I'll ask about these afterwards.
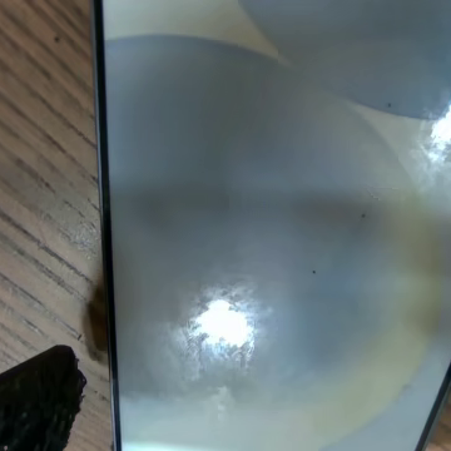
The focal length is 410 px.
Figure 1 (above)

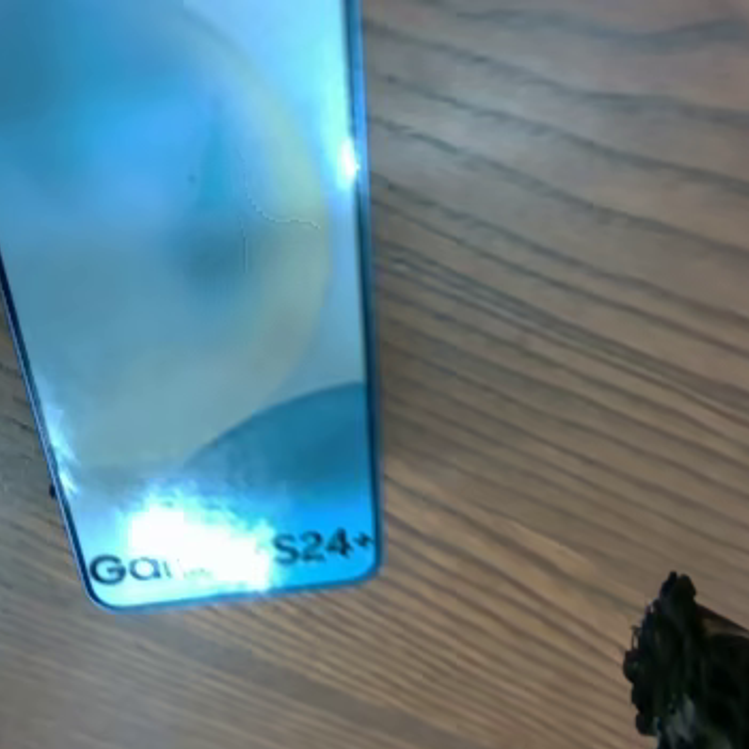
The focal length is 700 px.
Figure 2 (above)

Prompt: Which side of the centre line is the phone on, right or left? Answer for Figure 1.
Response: Right

